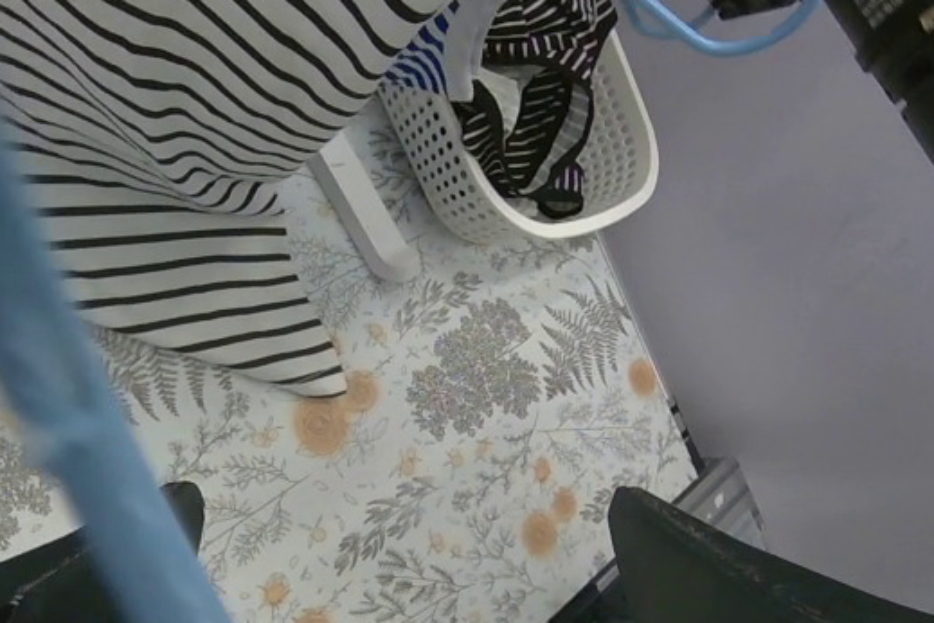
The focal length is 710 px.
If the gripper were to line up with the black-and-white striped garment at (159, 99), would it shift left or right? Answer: left
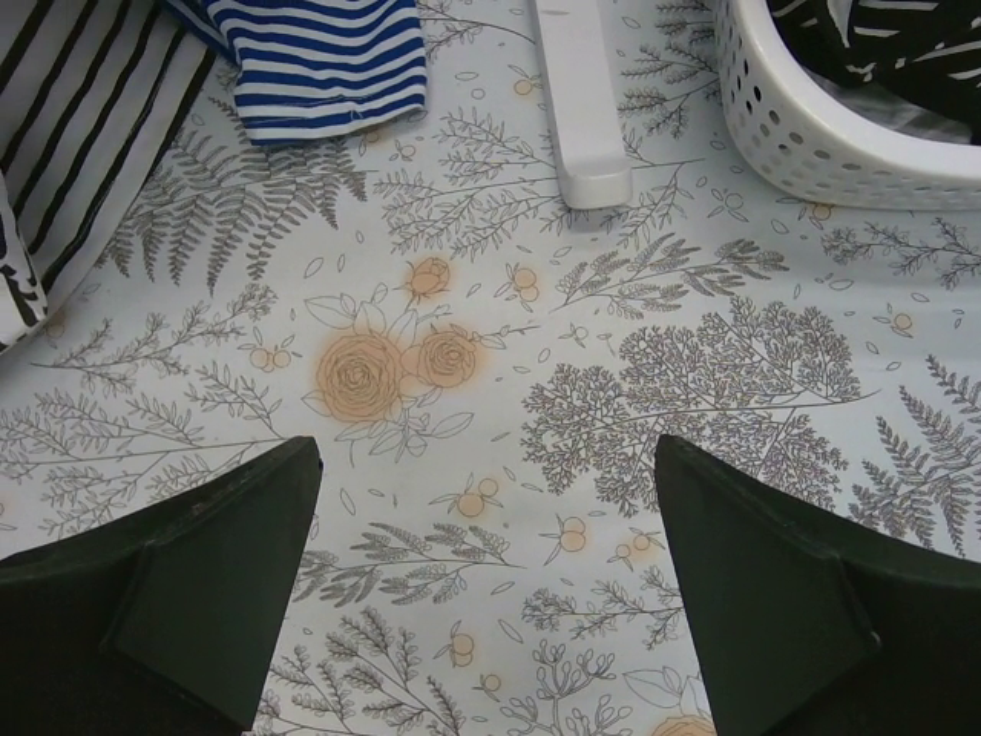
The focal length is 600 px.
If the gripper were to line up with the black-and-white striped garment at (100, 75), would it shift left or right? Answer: left
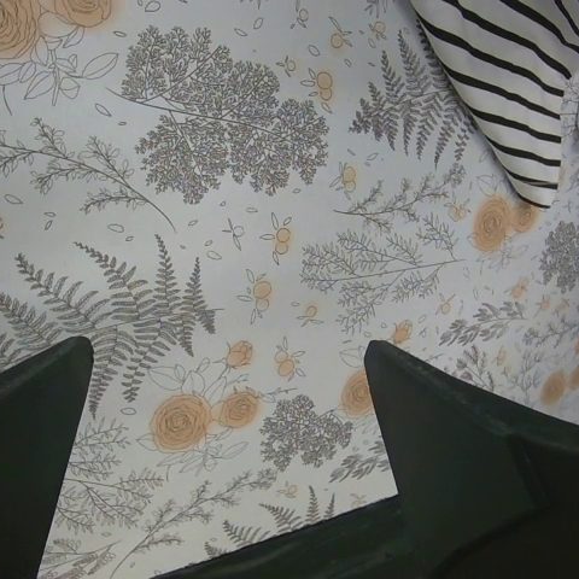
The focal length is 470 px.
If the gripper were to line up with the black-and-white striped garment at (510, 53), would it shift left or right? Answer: right
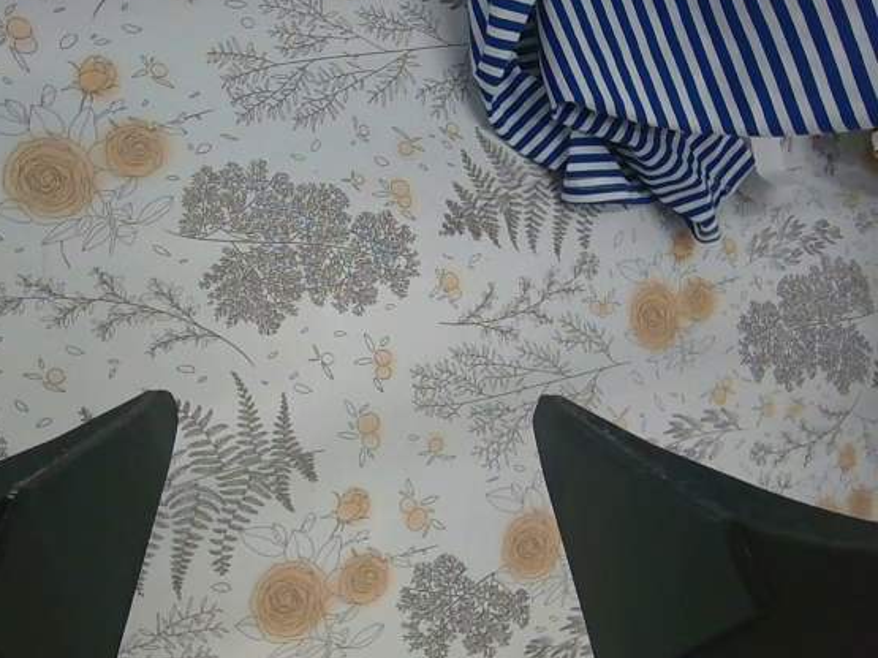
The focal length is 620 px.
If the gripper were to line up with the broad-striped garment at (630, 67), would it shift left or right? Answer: right
